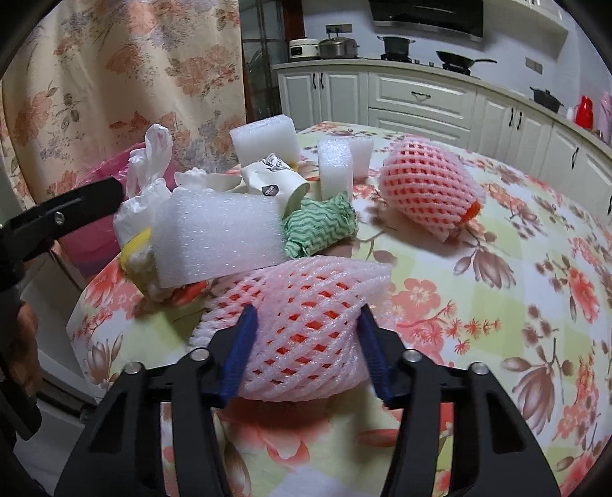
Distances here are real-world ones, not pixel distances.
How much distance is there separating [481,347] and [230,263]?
17.0 cm

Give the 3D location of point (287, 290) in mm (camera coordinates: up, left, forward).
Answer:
(-18, 9, 110)

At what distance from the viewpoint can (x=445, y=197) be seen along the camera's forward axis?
0.551ft

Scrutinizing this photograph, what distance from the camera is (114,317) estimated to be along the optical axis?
16.3 cm

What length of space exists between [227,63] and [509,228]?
2.354 feet

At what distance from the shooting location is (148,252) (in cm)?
14.7

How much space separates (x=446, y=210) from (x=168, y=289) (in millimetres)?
237

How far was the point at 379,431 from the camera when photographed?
97 millimetres

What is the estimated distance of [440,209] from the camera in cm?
17.2

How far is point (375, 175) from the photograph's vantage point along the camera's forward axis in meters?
0.286

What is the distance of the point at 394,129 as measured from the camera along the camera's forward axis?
1405mm

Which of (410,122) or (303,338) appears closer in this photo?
(303,338)

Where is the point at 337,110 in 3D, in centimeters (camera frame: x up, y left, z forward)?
(106.0, -22.7, 151.7)

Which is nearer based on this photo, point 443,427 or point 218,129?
point 443,427

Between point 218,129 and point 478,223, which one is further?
point 218,129

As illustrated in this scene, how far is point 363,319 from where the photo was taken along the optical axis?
100 millimetres

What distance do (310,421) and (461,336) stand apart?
112 millimetres
